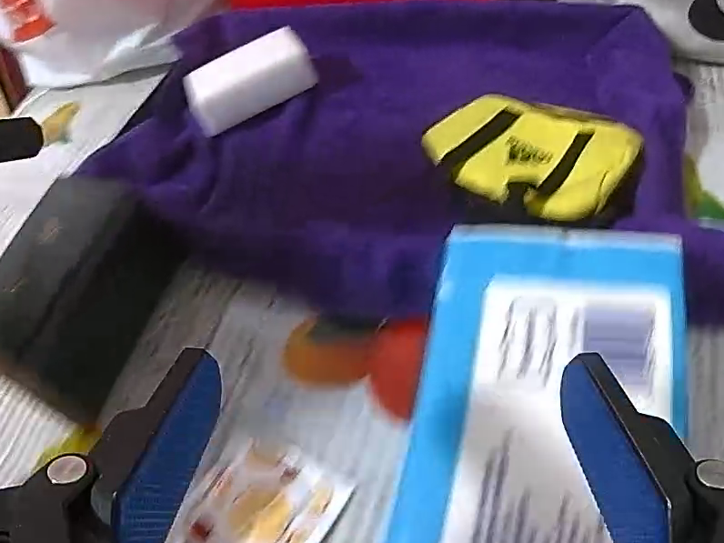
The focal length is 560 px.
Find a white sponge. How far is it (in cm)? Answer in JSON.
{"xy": [249, 80], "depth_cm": 34.9}
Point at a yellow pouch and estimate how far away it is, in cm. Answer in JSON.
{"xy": [534, 157], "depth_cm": 27.2}
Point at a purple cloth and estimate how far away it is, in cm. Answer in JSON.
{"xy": [379, 175], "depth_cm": 31.6}
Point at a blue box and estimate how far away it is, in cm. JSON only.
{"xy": [543, 458], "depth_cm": 14.9}
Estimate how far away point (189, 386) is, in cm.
9.6
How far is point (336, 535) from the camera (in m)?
0.197
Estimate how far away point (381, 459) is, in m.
0.216
